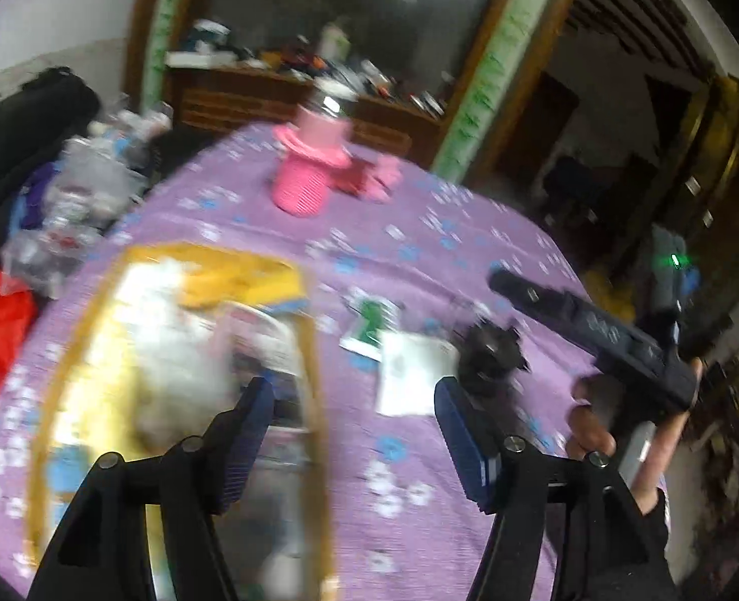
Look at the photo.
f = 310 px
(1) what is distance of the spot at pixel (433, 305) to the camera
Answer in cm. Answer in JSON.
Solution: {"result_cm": 37.4}
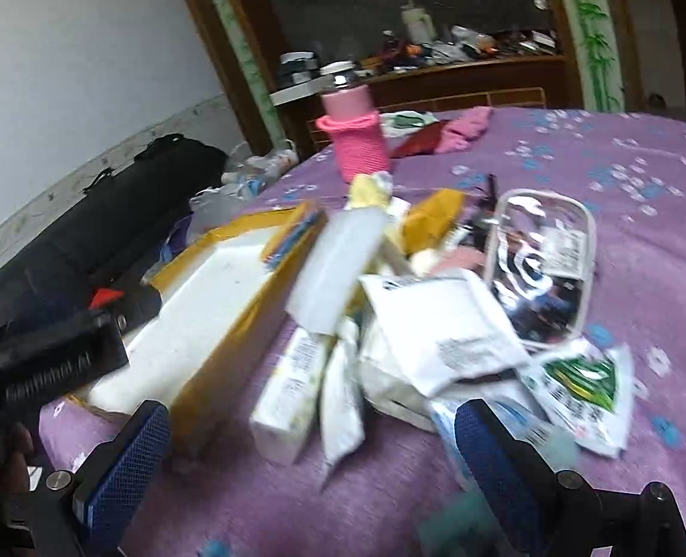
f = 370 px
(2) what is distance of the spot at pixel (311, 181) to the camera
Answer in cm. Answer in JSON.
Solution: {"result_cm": 70.0}
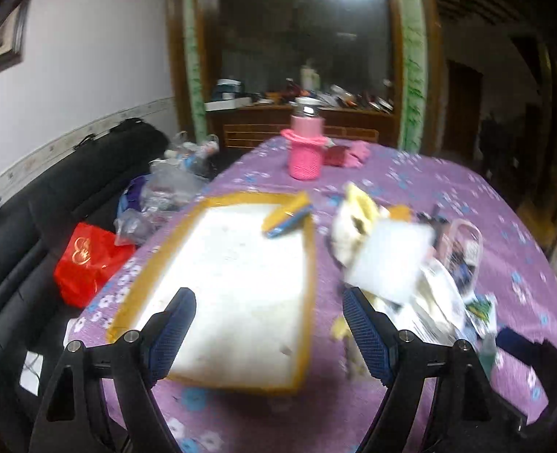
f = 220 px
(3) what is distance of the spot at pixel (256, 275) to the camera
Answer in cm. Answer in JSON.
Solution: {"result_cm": 30.1}
